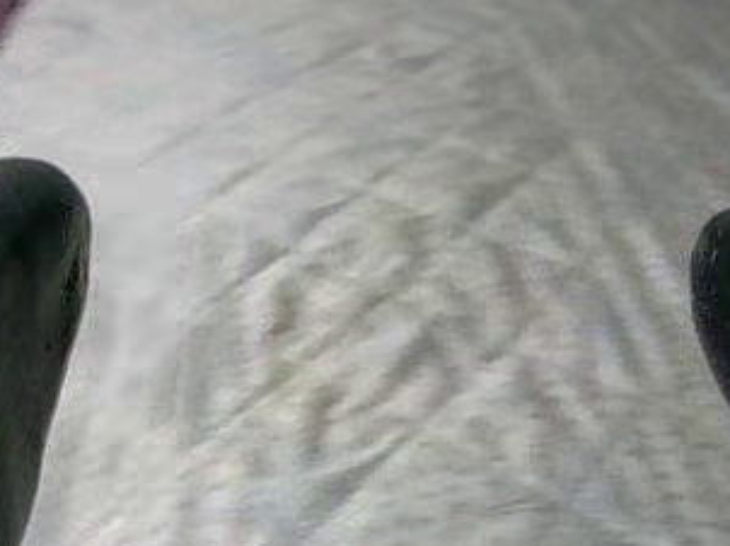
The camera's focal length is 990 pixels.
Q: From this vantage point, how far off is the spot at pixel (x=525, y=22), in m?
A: Approximately 1.048 m.
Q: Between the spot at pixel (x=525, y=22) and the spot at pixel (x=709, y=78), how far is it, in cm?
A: Approximately 21.1 cm.
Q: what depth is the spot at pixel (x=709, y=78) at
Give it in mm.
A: Approximately 931 mm.
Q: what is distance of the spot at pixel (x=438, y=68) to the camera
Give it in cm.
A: Approximately 96.3 cm.
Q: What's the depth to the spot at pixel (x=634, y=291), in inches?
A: Approximately 27.0 in.
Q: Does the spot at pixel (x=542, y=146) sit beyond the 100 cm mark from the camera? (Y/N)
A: N.
